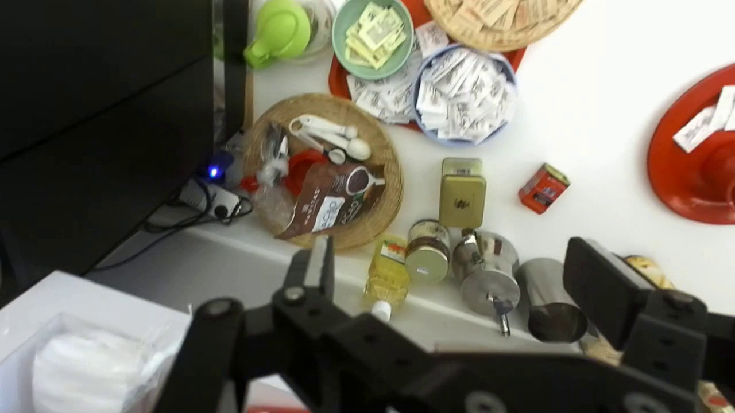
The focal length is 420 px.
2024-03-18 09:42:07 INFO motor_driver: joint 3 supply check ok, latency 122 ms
1. Looking at this photo, is the spot at (206, 241) or the spot at (632, 24) farther from where the picture was taken?
Looking at the spot at (206, 241) and the spot at (632, 24), the one further back is the spot at (206, 241).
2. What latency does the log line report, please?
122 ms
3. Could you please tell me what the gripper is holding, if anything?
nothing
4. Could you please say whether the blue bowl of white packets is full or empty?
The blue bowl is full of white packets.
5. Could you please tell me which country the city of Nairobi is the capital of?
Kenya
6. From the camera, how far is the spot at (242, 394)?
Looking through the camera, the spot at (242, 394) is about 10.2 cm away.
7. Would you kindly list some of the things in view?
wicker baskets, bowls of packets, measuring spoons, tins, metal containers, a bottle of yellow liquid, a red plate
8. Depth estimate for the wicker basket near (321, 103), please.
Relative to the camera, the wicker basket near (321, 103) sits at a depth of 69.3 cm.
